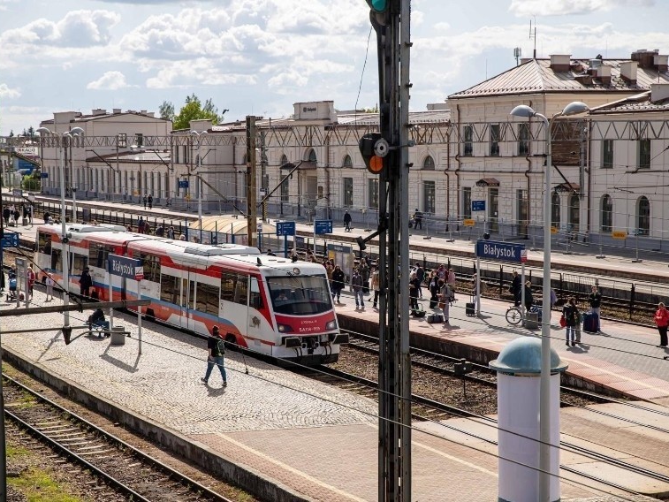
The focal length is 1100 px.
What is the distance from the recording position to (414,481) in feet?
52.5

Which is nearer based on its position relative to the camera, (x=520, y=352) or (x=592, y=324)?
(x=520, y=352)

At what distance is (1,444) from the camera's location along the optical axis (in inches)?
428

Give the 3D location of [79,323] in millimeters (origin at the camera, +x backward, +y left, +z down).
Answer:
(-32373, 7505, 2142)

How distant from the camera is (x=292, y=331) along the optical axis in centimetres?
2495

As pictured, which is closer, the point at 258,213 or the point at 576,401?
the point at 576,401

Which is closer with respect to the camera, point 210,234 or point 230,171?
point 210,234

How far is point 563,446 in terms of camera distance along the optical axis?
1777 centimetres

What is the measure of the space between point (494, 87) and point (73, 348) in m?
32.2

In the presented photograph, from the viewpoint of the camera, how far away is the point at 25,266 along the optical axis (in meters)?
34.9

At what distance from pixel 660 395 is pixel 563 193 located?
2939cm

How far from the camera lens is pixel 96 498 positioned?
656 inches

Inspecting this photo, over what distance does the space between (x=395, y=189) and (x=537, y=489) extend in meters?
4.83

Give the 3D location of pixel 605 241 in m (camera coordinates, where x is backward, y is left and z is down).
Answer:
(-47.65, -11.71, -0.40)

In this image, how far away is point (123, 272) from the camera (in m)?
28.9

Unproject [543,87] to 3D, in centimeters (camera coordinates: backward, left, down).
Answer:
(-5151, -973, -761)

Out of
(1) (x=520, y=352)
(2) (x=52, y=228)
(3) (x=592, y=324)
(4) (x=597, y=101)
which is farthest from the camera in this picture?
(4) (x=597, y=101)

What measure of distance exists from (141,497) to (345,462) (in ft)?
10.3

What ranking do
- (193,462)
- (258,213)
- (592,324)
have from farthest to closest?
(258,213), (592,324), (193,462)

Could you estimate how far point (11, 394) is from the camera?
24.3 metres

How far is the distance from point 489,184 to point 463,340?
2760 centimetres

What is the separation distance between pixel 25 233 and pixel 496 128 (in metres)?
28.7

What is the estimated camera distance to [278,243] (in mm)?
43147
